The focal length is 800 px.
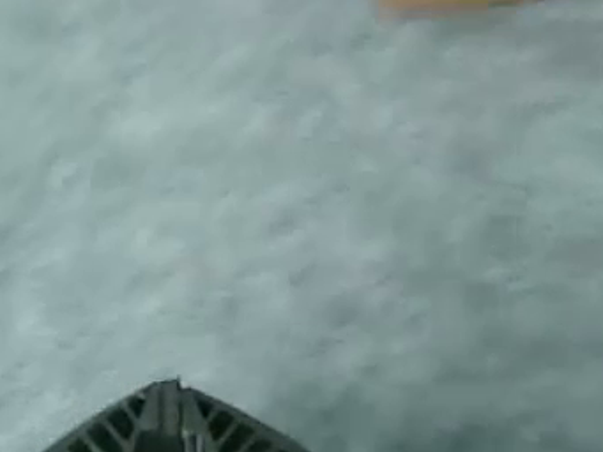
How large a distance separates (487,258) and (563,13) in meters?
0.09

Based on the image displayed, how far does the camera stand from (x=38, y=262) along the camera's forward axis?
0.21m

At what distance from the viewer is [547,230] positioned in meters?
0.21

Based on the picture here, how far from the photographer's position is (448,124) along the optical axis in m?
0.23

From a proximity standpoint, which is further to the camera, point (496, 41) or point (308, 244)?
point (496, 41)

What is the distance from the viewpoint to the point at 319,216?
215mm

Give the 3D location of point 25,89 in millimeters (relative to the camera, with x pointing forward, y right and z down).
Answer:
(238, -83, -42)

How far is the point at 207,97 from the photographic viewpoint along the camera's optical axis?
9.34 inches

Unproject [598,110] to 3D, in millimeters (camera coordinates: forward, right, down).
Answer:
(235, 83, -32)

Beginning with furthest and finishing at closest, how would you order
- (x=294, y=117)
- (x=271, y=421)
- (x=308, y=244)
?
(x=294, y=117) → (x=308, y=244) → (x=271, y=421)

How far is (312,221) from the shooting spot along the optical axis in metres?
0.21

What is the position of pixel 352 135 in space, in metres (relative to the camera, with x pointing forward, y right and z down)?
(0.230, 0.014, -0.026)

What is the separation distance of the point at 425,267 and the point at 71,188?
99 mm

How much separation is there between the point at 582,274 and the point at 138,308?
4.40 inches

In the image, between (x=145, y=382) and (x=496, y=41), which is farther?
(x=496, y=41)

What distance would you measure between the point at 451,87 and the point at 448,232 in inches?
1.97

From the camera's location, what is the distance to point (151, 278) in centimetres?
20.5

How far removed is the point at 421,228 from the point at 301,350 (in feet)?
0.15

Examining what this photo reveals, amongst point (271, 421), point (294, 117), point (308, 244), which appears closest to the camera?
point (271, 421)

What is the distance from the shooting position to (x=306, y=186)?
22.0 cm

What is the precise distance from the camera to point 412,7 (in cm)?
25.4

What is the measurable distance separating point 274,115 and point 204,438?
138 millimetres

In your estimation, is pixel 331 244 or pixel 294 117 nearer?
pixel 331 244
